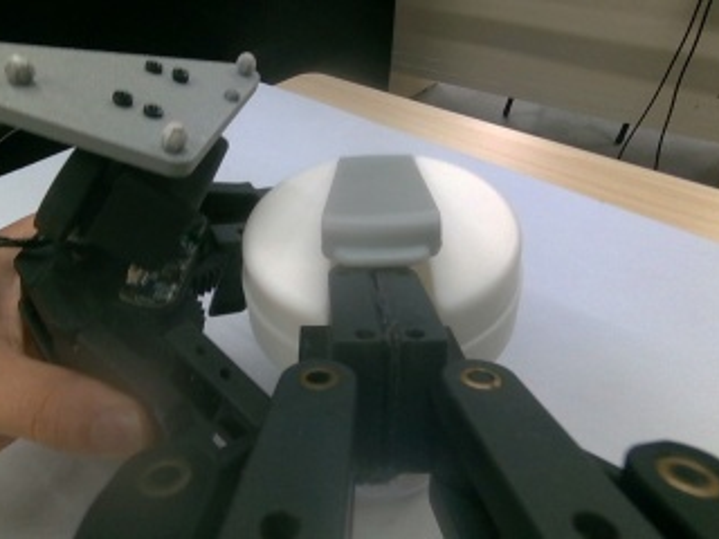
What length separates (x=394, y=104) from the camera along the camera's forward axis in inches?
20.52

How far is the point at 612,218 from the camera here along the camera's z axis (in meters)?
0.33

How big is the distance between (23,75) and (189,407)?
0.287 feet

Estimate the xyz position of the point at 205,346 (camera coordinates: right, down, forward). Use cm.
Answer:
(-4.4, 2.2, 13.6)

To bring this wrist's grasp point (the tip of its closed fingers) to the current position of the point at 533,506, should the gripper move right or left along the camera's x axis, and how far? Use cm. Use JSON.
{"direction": "right", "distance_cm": 1.7}

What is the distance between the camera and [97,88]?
10.8 centimetres

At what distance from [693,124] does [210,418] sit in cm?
145.8

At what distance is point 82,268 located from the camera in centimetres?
13.2

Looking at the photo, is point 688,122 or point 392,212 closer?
point 392,212

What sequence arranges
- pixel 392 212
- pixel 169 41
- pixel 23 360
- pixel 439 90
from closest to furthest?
pixel 392 212 < pixel 23 360 < pixel 169 41 < pixel 439 90

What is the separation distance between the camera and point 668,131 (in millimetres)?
1286

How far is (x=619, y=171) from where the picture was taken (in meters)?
0.41

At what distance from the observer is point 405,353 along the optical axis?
78 mm

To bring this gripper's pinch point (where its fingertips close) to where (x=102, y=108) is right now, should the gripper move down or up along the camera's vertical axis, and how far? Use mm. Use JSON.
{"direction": "up", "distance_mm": 44}

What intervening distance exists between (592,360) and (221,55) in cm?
84.2

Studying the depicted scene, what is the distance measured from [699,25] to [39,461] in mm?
1420

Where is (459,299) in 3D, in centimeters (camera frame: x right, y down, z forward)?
(1.9, 0.6, 9.7)

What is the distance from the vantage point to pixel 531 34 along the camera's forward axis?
1.34 metres

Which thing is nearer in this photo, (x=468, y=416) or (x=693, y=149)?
(x=468, y=416)

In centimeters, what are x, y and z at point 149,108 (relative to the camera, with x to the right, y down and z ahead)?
(-4.8, -3.7, 10.8)

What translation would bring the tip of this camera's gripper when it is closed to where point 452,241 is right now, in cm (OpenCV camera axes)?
(2.0, -1.5, 0.0)

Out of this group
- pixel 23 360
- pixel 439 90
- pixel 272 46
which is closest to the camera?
pixel 23 360

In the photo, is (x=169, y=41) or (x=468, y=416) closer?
(x=468, y=416)

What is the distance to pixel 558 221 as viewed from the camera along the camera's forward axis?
0.32 meters

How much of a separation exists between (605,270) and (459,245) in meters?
0.21

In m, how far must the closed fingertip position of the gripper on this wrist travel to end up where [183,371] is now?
0.06

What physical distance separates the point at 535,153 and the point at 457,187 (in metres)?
0.33
